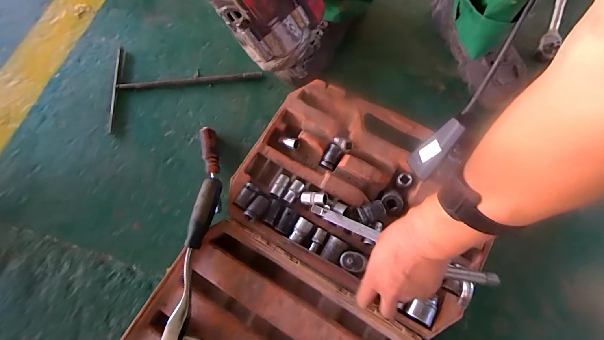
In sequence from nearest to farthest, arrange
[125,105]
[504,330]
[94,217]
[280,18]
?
[280,18], [504,330], [94,217], [125,105]

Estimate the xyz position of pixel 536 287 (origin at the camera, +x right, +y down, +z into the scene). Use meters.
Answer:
(0.359, 0.180, 0.467)

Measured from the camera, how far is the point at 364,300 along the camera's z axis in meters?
0.37

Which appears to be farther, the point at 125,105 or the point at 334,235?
the point at 125,105

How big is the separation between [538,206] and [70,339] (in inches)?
24.75

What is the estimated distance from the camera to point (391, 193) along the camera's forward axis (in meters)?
0.48

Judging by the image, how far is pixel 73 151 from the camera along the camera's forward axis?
55.9 centimetres

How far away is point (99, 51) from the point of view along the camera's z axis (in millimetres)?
634

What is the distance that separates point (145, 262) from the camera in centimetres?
50.5

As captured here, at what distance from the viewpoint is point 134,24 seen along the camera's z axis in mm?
652

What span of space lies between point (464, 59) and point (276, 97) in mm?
361

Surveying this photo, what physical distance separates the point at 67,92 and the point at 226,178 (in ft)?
1.23

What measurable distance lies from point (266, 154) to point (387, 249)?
253 millimetres

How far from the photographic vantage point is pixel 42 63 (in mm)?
614

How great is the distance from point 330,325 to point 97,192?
0.46 metres

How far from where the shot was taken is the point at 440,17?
0.61 metres

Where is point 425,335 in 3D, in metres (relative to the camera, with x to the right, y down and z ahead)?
(0.171, 0.228, 0.420)

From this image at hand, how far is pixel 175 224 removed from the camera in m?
0.53

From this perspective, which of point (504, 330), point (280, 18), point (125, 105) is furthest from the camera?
point (125, 105)

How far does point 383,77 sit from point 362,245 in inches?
13.11

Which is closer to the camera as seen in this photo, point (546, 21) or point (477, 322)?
point (477, 322)

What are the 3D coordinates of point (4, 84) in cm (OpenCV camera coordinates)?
(-57.9, -16.6, 59.2)

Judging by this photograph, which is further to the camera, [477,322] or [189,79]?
[189,79]
